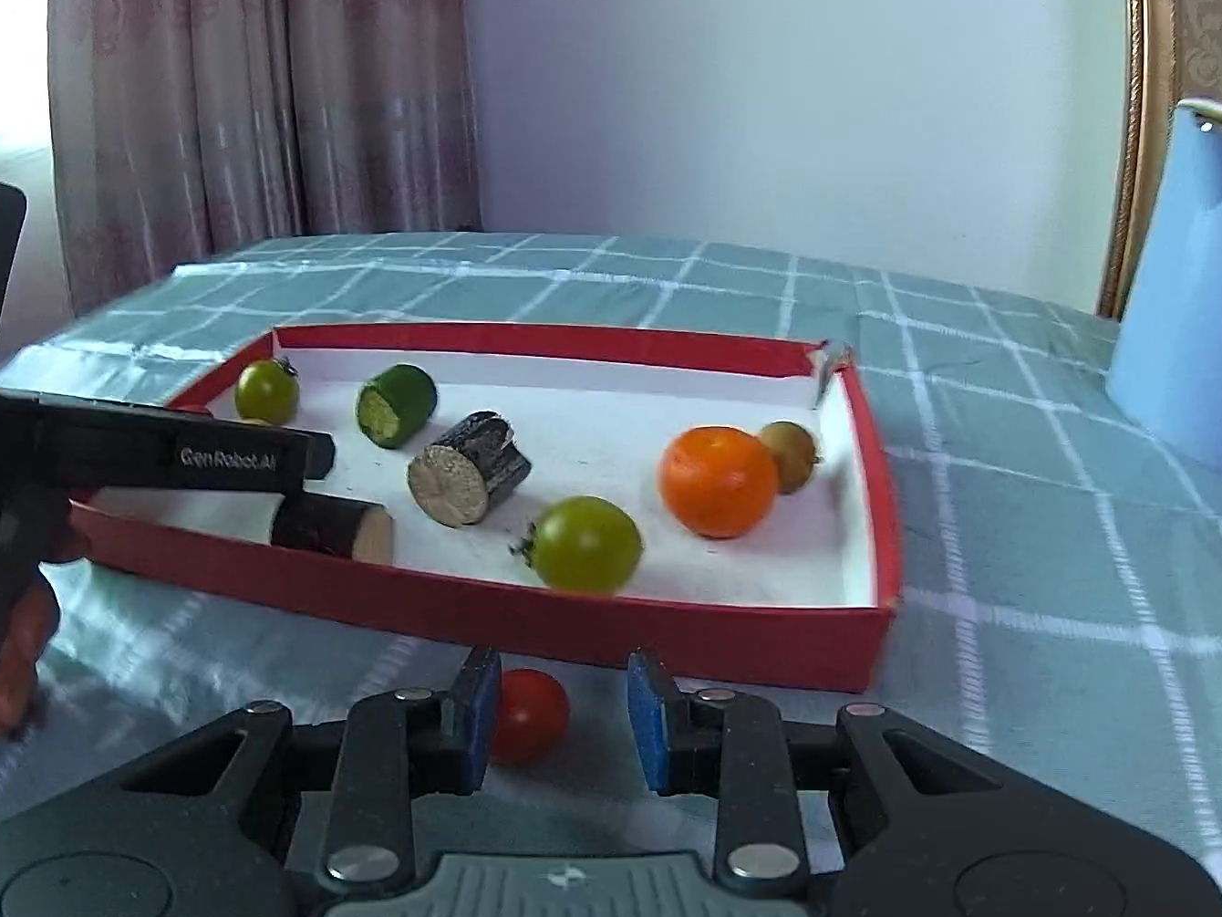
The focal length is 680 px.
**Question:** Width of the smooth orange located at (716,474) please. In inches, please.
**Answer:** roughly 1.7 in

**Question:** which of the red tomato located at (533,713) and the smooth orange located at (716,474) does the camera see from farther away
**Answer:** The smooth orange lies farther out.

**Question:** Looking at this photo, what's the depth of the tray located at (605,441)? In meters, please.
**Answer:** Approximately 0.311 m.

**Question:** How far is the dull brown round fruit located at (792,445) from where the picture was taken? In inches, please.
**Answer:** 10.2 in.

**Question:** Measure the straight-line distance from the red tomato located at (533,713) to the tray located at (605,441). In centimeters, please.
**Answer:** approx 17.8 cm

